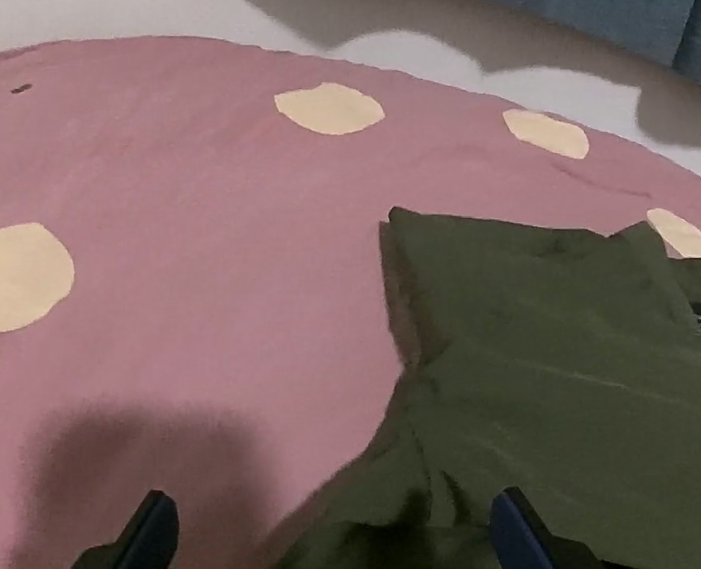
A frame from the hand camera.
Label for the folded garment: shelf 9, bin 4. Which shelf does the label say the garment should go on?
The label says it should go on shelf 9.
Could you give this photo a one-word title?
Laundry
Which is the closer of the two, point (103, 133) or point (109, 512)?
That would be point (109, 512).
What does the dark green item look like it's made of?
It looks like it's made of fabric.
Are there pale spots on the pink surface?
Yes, there are.
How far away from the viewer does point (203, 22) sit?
Its depth is about 0.737 m.
